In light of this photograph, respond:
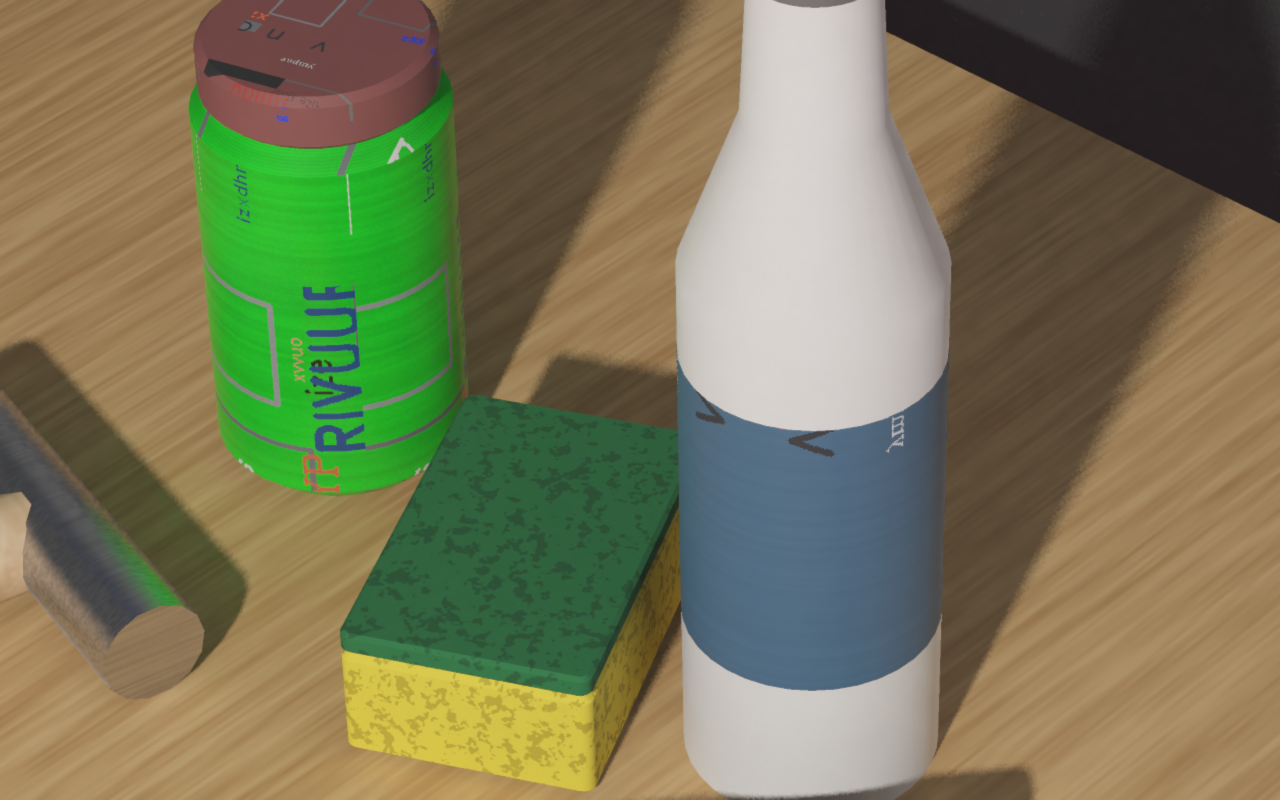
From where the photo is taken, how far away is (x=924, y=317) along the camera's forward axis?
1.00 meters

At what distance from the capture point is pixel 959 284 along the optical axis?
48.83 inches

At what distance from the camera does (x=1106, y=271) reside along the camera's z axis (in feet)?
4.08

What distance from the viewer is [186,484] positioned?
3.873ft

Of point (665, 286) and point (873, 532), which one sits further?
point (665, 286)

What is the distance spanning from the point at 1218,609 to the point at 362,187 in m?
0.23

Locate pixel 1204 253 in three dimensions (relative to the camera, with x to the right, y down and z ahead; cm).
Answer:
(15.1, -3.9, 124.9)

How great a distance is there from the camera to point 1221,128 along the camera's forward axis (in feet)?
4.45

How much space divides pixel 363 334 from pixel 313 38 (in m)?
0.07

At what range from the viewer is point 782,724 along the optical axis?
1.06 m

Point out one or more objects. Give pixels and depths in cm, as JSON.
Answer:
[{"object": "sponge", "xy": [519, 595], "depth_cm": 108.8}]

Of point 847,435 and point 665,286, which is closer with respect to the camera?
point 847,435

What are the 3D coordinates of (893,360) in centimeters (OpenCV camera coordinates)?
(5.4, -0.8, 100.3)

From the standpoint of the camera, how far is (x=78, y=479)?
45.31 inches

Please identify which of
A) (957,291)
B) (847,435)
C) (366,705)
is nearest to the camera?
(847,435)

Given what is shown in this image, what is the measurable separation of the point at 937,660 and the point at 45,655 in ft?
0.72

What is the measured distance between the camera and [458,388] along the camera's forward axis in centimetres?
117.4

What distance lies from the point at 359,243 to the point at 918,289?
0.18 meters
